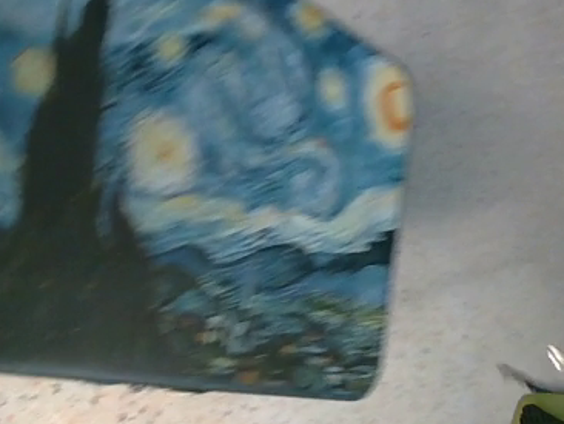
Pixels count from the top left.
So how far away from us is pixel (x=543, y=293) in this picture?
52.6 cm
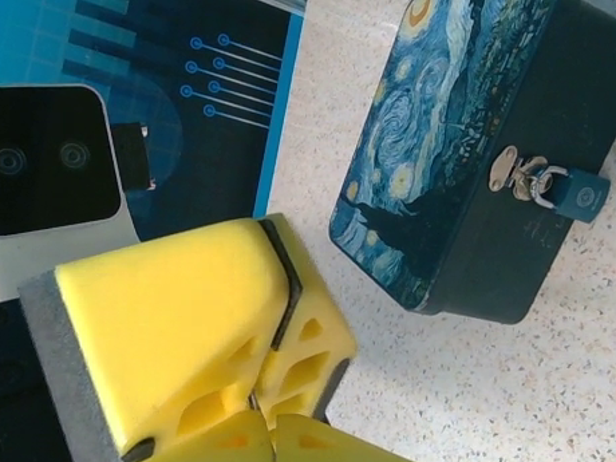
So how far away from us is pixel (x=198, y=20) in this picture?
77.4 cm
